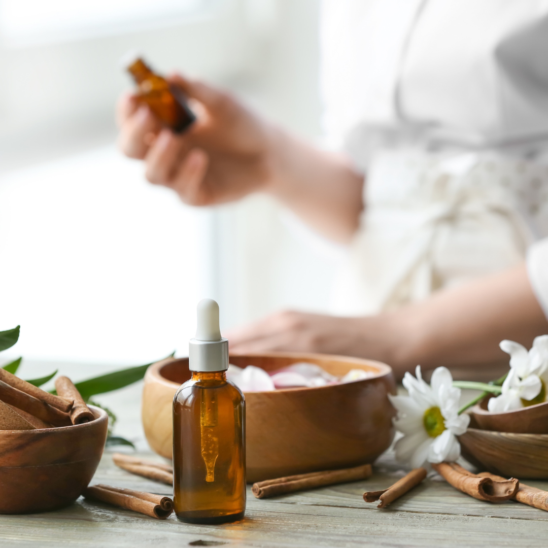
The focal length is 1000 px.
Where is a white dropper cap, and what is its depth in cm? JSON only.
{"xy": [208, 341], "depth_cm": 54.1}
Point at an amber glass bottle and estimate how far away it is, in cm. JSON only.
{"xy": [209, 432], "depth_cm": 54.1}
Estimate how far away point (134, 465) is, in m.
0.651
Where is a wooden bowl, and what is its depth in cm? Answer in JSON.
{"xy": [291, 416], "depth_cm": 59.7}
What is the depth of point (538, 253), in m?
0.855
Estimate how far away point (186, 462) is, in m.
0.539
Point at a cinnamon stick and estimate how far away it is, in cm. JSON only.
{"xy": [309, 480], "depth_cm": 60.4}
